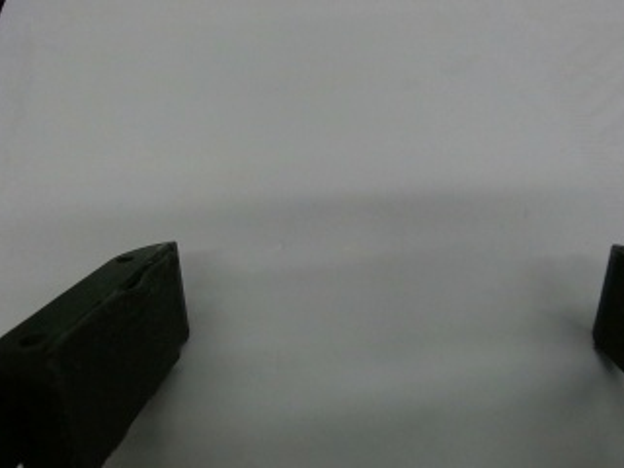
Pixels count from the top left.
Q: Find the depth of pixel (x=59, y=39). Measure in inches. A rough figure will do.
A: Roughly 7 inches
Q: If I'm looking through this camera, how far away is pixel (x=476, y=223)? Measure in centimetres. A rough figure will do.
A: Roughly 11 centimetres
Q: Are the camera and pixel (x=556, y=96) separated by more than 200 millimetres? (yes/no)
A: No
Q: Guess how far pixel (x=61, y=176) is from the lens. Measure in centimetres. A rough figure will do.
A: Roughly 14 centimetres
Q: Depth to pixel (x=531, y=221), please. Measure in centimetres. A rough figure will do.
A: Roughly 11 centimetres
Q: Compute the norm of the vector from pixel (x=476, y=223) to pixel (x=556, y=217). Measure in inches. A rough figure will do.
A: Roughly 1 inch
